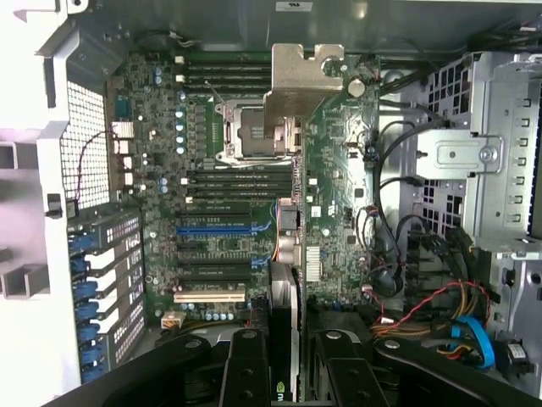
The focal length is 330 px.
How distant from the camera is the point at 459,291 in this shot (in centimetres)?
34.2

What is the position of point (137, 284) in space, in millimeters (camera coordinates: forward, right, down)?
(390, -156, 90)

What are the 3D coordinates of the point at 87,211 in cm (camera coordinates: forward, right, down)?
(31.1, -17.1, 0.4)

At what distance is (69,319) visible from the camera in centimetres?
25.9

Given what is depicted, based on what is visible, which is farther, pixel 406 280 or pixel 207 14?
pixel 406 280

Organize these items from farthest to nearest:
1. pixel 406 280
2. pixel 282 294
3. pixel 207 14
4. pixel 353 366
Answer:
pixel 406 280 → pixel 207 14 → pixel 282 294 → pixel 353 366

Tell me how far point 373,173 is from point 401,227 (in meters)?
0.073

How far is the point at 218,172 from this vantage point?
0.395 metres

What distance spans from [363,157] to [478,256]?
162mm

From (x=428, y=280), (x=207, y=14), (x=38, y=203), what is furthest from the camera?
(x=38, y=203)

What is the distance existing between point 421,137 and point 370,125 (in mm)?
86

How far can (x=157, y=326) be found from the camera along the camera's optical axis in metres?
0.417

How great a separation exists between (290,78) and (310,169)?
28.9cm

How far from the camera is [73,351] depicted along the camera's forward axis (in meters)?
0.263

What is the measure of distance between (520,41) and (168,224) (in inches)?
15.83

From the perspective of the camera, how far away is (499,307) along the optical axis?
33.8 centimetres

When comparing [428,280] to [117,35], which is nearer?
[117,35]

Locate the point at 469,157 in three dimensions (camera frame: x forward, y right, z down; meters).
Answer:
(0.324, 0.195, -0.049)

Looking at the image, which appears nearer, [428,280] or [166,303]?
[428,280]

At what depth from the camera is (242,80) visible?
0.383m

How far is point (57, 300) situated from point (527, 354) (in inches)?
16.58

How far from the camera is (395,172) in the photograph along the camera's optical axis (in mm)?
417

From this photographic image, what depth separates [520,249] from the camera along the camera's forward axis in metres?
0.287
